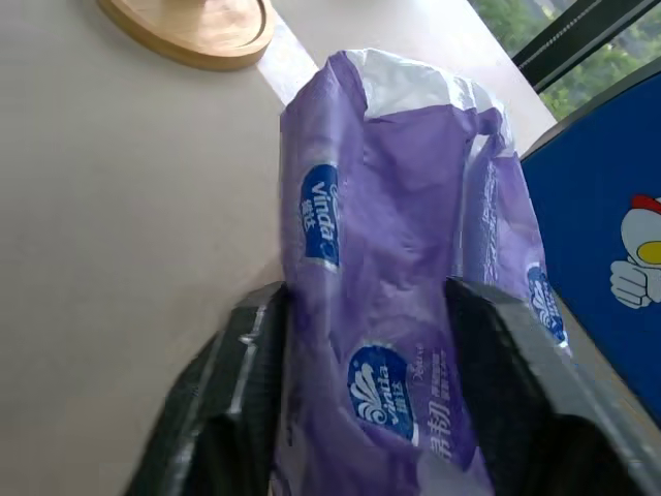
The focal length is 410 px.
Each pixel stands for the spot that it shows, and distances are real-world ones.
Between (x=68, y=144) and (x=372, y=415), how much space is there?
0.612 feet

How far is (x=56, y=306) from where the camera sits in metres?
0.160

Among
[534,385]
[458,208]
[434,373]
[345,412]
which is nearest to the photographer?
[534,385]

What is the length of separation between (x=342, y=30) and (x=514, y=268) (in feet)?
0.951

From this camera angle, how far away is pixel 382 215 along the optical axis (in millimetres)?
130

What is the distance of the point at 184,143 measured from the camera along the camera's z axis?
0.222 m

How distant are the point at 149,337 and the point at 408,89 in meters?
0.142

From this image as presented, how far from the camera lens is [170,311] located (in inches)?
7.09

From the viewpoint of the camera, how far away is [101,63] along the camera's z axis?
21.8cm

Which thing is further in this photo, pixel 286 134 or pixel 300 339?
pixel 286 134

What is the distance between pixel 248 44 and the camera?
0.273 metres

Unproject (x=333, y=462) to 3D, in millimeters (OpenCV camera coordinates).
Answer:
(2, 43, 82)

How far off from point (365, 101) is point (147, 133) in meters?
0.135

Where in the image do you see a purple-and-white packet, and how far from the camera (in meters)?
(402, 299), 0.119 meters

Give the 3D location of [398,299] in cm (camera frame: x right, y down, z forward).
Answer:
(2.1, 1.5, 11.9)

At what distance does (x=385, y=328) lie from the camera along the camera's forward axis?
0.371 feet

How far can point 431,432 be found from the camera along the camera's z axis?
98 mm

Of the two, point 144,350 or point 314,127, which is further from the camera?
point 144,350
